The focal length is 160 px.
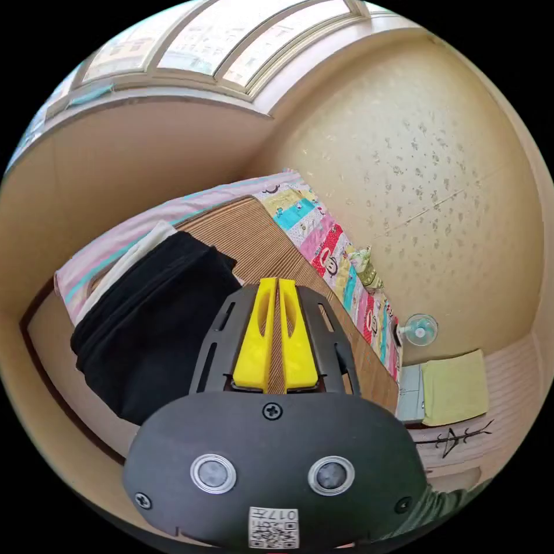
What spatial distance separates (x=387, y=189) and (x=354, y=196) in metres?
0.420

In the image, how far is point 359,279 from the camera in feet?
6.031

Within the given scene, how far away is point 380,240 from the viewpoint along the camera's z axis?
184.2 cm

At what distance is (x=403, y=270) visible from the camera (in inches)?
72.33

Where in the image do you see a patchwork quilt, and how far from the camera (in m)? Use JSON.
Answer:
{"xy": [330, 253], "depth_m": 1.673}

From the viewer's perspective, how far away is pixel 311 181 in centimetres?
195.1

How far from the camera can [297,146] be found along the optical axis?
1757 mm

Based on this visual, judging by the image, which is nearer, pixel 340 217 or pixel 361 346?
pixel 361 346

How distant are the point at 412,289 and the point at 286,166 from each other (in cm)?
250.8

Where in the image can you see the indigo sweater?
(148, 330)

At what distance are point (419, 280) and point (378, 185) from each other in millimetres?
1376

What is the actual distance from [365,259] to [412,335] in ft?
4.492

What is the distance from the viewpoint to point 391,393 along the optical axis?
147.1cm

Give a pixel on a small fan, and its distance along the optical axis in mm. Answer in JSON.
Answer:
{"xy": [420, 330], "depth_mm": 1668}

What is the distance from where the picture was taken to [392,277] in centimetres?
197.8

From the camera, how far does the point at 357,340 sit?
1.430 m

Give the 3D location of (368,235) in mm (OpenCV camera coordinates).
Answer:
(1188, -550, 1900)

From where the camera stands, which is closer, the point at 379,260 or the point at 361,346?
the point at 361,346

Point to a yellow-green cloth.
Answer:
[455, 385]

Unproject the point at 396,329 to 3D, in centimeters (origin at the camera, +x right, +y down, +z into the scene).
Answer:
(175.8, 76.6, 195.8)

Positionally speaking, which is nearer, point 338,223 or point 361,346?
point 361,346
